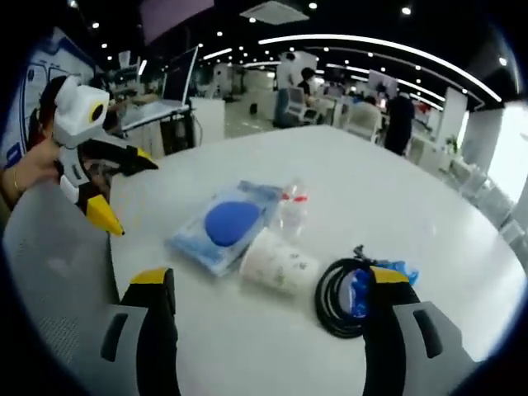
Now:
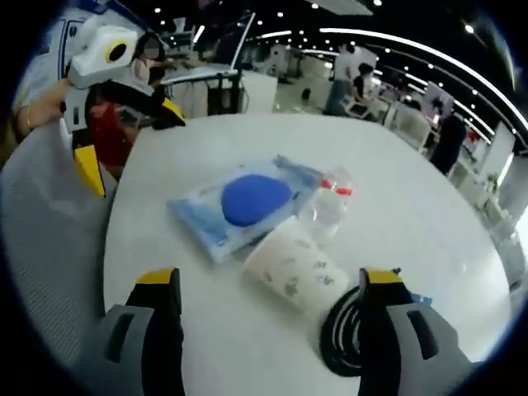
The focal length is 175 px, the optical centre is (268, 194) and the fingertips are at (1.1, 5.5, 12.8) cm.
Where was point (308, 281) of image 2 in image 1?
[289, 270]
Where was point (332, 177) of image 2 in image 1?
[290, 189]
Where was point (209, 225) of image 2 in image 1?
[203, 250]
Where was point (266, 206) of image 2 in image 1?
[243, 225]
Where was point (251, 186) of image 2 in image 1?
[226, 212]
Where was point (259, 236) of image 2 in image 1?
[243, 249]
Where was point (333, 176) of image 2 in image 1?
[291, 188]
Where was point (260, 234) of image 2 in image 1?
[244, 248]
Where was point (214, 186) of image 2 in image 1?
[197, 219]
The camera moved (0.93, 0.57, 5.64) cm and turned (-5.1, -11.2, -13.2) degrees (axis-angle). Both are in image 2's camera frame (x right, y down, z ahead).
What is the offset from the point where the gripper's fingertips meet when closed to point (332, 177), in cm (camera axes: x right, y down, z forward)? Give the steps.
In image 1: (290, 189)
Lens distortion: small
Without the rotation = (290, 189) rotated by (5.1, 11.2, 13.2) degrees = (328, 182)
Shift in y = 182 - 177 = 5 px, too small to triangulate
Depth by eye ≈ 23.0 cm
Right of the camera ≈ 9.0 cm
Down from the camera ≈ -2.3 cm
From the fingertips = (right, down, depth) - fingertips = (9.0, -2.3, 23.0) - (1.1, 5.5, 12.8) = (7.9, -7.8, 10.2) cm
Between the fingers? no
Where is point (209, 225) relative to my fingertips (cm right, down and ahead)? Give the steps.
In image 1: (203, 250)
Lens distortion: too large to triangulate
Depth by eye ≈ 17.9 cm
Right of the camera ≈ -6.3 cm
Down from the camera ≈ 3.3 cm
From the fingertips = (right, down, depth) - fingertips = (-6.3, 3.3, 17.9) - (1.1, 5.5, 12.8) = (-7.4, -2.2, 5.1) cm
Between the fingers? no
